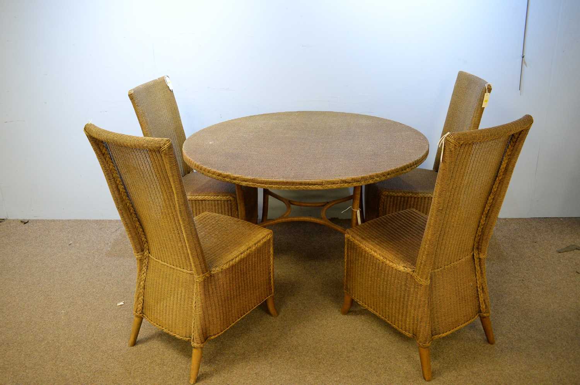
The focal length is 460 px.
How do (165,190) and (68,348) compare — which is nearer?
(165,190)

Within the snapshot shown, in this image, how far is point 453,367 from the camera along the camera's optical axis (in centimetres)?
172

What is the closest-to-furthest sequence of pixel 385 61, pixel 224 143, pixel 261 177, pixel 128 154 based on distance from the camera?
pixel 128 154 → pixel 261 177 → pixel 224 143 → pixel 385 61

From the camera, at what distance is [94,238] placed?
2703 mm

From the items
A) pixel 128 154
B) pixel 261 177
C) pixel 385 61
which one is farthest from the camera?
pixel 385 61

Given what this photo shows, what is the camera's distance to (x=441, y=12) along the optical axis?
239 centimetres

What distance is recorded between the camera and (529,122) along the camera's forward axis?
1.41 meters

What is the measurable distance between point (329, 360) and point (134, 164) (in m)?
1.02

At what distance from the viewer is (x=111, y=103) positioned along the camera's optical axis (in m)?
2.63

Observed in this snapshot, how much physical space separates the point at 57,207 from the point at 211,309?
1.76 m

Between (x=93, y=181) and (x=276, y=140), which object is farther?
(x=93, y=181)

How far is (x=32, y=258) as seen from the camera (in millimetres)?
2510

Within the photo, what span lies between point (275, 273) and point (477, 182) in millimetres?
1173

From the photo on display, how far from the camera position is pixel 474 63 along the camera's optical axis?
2475 mm

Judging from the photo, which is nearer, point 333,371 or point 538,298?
point 333,371

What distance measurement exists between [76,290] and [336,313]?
1.26 metres

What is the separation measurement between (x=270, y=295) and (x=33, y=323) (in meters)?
1.04

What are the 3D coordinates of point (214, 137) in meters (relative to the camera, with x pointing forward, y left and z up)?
(2.11, 0.34, 0.25)

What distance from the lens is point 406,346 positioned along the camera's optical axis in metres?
1.82

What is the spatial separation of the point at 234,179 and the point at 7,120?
181cm

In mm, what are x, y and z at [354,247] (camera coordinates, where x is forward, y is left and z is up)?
(1802, -253, -214)

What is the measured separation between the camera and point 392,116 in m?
2.60

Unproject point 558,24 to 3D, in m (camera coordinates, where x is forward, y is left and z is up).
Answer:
(2.39, -1.39, 0.87)
